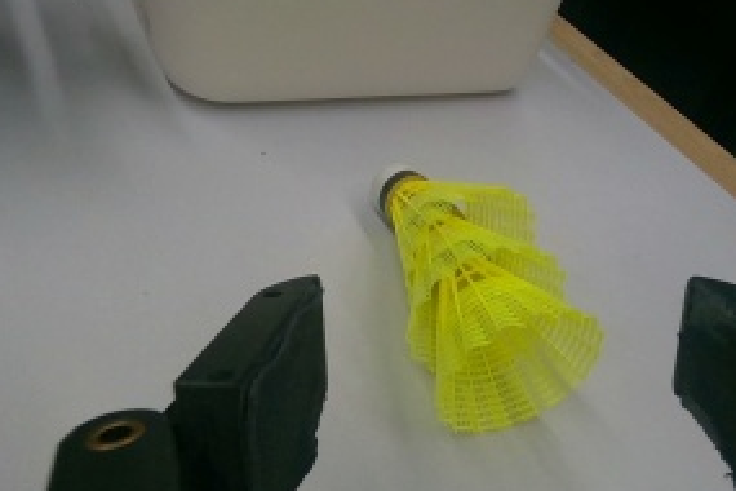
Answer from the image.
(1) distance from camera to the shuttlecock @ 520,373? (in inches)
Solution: 9.0 in
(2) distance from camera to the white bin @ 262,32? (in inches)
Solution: 11.0 in
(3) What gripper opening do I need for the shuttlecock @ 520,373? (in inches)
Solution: 2.2 in
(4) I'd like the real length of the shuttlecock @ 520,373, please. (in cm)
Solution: 10.5 cm
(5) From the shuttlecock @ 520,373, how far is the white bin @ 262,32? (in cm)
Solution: 20.9 cm
